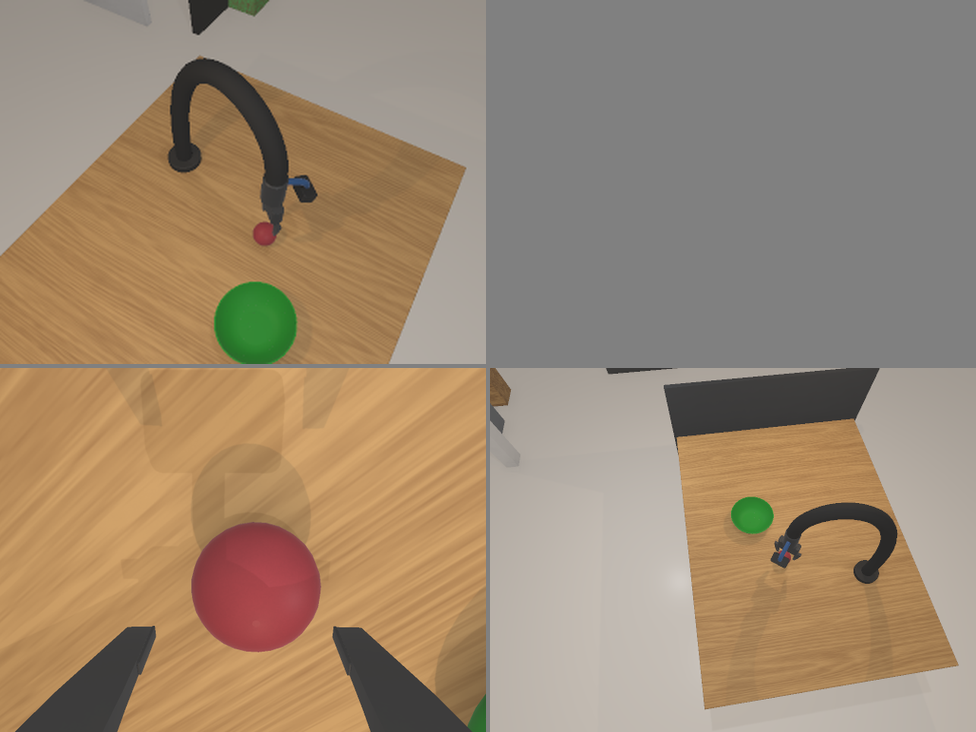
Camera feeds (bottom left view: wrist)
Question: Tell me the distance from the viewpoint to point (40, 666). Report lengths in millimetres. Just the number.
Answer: 215

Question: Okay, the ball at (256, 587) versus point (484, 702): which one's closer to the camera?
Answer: ball at (256, 587)

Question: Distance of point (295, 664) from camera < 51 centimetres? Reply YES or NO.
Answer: YES

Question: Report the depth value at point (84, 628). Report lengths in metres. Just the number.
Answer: 0.203

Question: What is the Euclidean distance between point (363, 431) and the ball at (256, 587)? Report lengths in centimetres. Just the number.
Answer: 8.7

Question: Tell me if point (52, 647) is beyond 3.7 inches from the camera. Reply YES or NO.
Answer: YES

